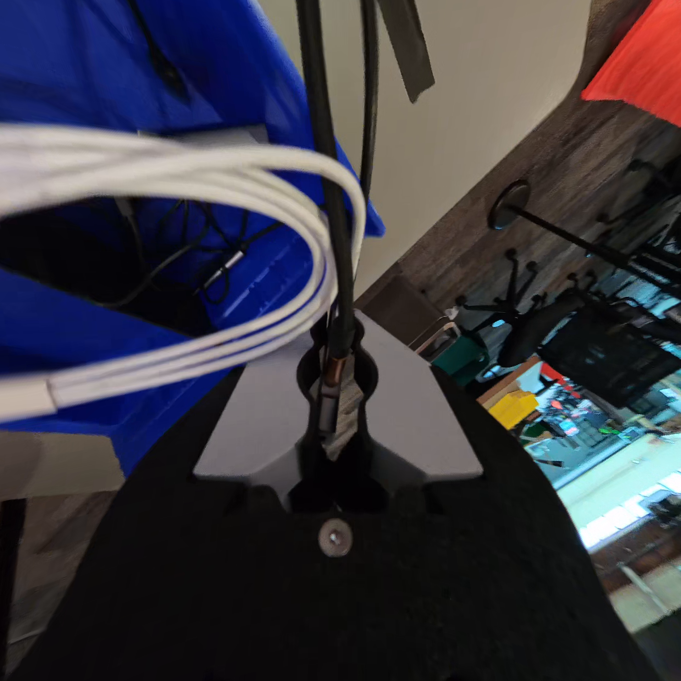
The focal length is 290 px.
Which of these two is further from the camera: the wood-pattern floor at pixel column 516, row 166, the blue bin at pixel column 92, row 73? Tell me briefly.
Probably the wood-pattern floor.
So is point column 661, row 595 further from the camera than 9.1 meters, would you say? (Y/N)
N
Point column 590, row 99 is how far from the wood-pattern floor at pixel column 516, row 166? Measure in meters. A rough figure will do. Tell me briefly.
Straight line: 0.4 meters.
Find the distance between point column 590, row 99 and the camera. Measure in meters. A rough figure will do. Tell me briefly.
Close to 1.2 meters.
